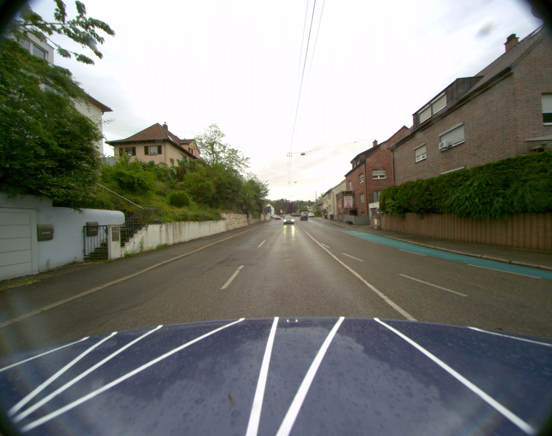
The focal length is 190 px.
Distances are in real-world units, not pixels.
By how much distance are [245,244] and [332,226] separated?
16.4m

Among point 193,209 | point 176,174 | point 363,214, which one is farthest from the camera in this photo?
point 363,214

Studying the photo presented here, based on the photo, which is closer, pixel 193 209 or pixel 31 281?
pixel 31 281

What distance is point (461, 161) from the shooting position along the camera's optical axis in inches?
502

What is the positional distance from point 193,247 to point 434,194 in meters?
14.6

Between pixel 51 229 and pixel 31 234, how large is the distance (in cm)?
55

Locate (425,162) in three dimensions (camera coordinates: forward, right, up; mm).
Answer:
(15810, 12134, 4706)

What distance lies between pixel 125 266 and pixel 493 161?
18.9 meters

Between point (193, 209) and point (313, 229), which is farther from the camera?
point (313, 229)

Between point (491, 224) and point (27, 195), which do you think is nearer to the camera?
point (27, 195)

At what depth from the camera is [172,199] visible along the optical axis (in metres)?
15.2

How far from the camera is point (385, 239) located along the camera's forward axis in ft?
45.0

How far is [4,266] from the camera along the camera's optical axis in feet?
18.5

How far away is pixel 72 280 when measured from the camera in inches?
234

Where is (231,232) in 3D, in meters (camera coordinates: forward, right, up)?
(21.23, -4.95, -1.35)

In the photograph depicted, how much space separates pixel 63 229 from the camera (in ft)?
23.9

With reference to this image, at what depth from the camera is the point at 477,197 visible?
9272 millimetres

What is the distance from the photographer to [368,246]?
10.8 metres

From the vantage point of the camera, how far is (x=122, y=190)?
12228 mm

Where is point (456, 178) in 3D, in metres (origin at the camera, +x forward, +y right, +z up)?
(10.21, 9.46, 2.21)

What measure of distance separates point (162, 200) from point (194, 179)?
3.60 m

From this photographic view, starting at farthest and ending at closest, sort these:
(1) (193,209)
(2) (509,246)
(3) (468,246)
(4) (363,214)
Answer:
(4) (363,214) > (1) (193,209) > (3) (468,246) > (2) (509,246)

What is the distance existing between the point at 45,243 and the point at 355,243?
14.0m
